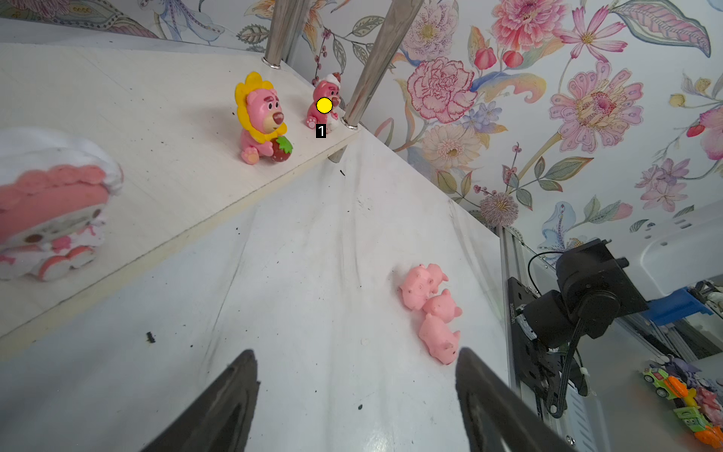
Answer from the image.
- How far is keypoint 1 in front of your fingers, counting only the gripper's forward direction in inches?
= 11.3
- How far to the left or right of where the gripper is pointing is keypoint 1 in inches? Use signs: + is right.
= -1.5
